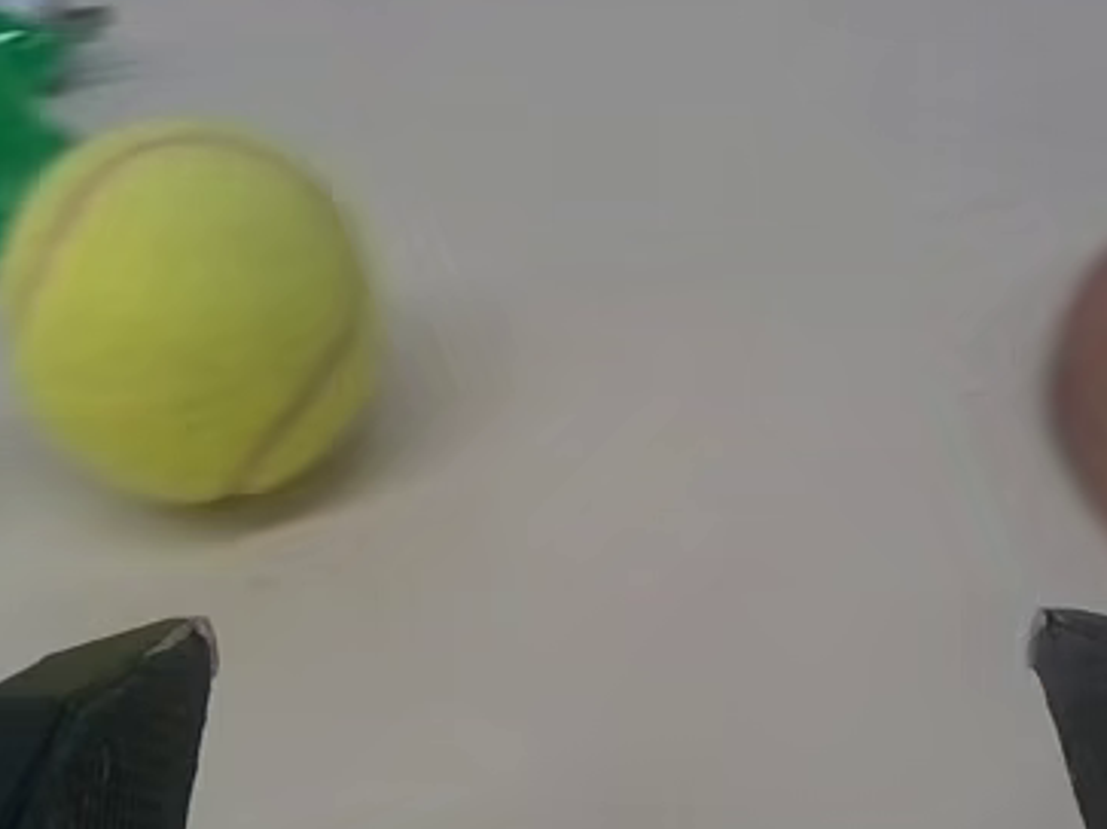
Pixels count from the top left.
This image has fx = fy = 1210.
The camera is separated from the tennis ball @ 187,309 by 18.3 centimetres.
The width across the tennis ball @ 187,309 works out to 5.8 centimetres.
